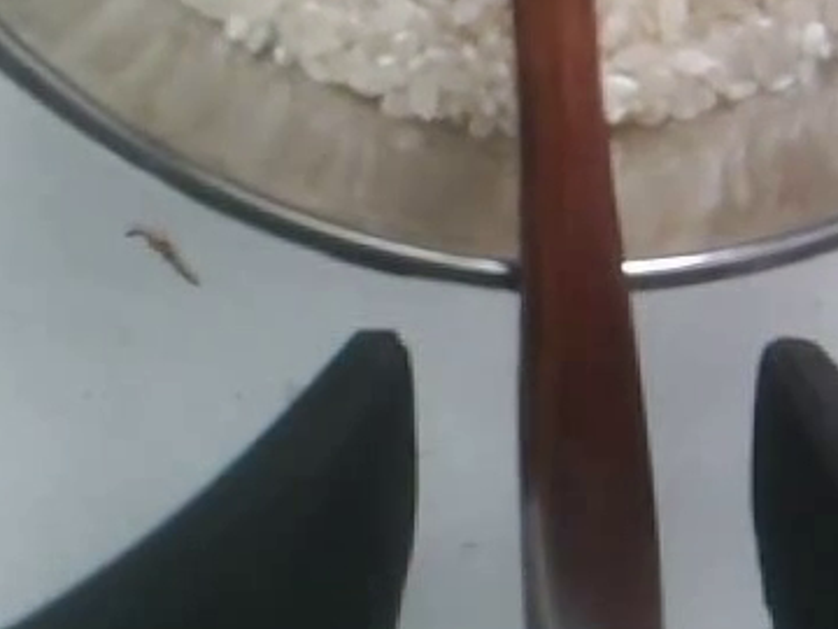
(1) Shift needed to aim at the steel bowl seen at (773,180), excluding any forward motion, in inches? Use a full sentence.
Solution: In its own frame, the gripper should go toward the steel bowl by 0.9 inches to the right and 1.0 inches up.
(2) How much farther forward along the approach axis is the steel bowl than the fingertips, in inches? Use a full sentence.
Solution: Looking down the gripper's axis, the fingertips are behind the steel bowl by 0.8 inches.
